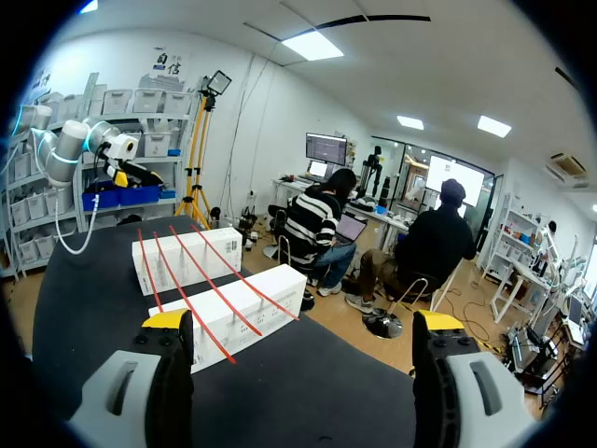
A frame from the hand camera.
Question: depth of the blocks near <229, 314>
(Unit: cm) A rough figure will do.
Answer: 24 cm

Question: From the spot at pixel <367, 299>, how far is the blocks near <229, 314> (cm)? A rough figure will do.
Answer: 152 cm

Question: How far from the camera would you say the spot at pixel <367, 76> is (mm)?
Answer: 2261 mm

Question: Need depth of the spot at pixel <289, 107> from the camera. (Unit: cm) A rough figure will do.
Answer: 294 cm

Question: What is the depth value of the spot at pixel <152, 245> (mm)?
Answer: 331 mm

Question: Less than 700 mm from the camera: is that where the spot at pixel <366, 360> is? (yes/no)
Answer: yes

